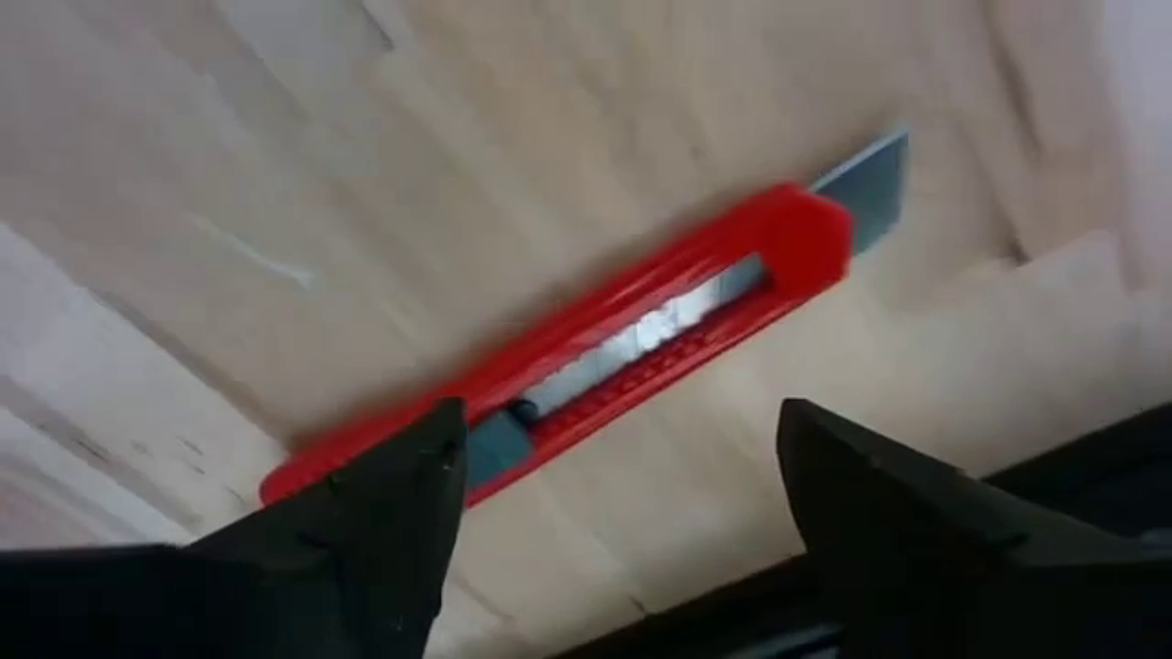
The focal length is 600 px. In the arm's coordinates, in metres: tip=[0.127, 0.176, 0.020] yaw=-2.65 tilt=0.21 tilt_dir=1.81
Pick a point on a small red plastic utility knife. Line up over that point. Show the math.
Small red plastic utility knife: at (586, 367)
Spot straight below the gripper: (635, 337)
Error right in the picture ≈ -0.011 m
Error up in the picture ≈ -0.009 m
Picture right, in the arm's axes = (cos(yaw), sin(yaw)) = (cos(-2.65), sin(-2.65)) = (-0.882, -0.472)
Picture up, in the arm's axes = (-sin(yaw), cos(yaw)) = (0.472, -0.882)
Move = error right × picture right + error up × picture up = -0.011 × (-0.882, -0.472) + (-0.009) × (0.472, -0.882) = (0.005, 0.013) m
Goal = tip + move = (0.127, 0.176) + (0.005, 0.013) = (0.132, 0.189) m
Length of the move = √(0.005² + 0.013²) = 0.014 m
Lined up before moving (within 0.02 m)? 0.014 < 0.02, so yes
